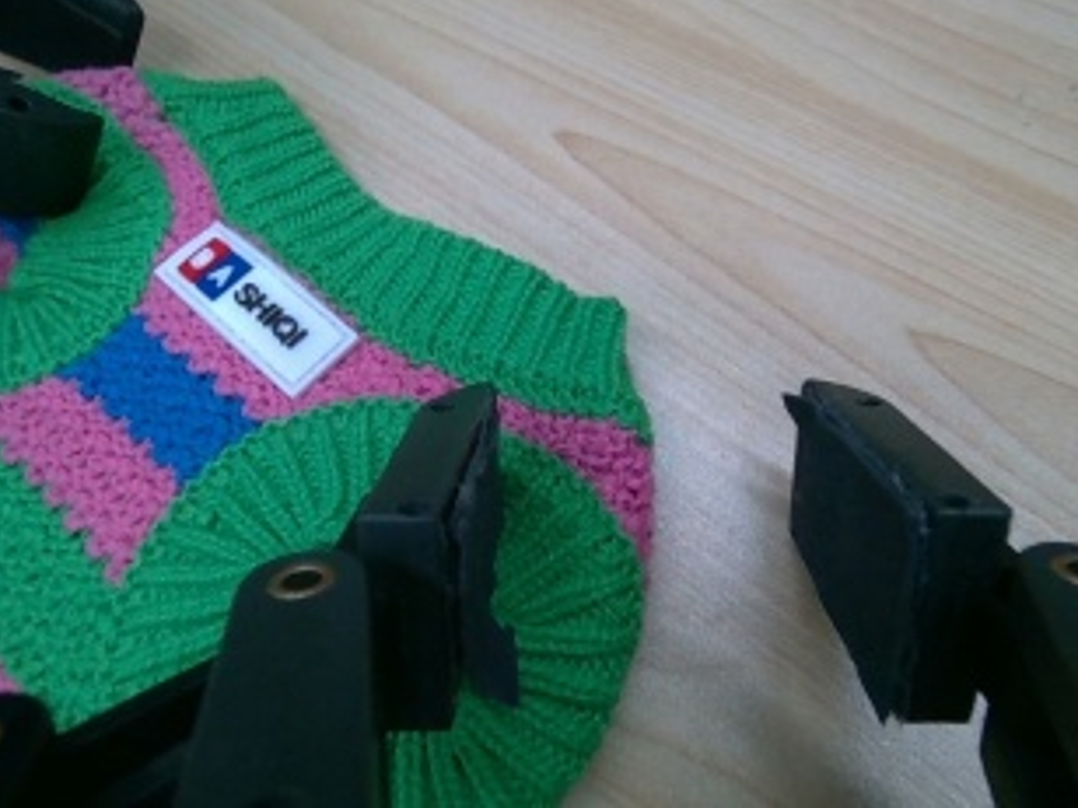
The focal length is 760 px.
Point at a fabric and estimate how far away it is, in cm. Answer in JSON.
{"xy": [89, 466], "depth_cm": 9.8}
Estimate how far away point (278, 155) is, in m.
0.136
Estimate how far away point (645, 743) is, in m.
0.097
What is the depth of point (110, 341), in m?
0.109
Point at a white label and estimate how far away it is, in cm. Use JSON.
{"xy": [239, 292], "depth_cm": 11.2}
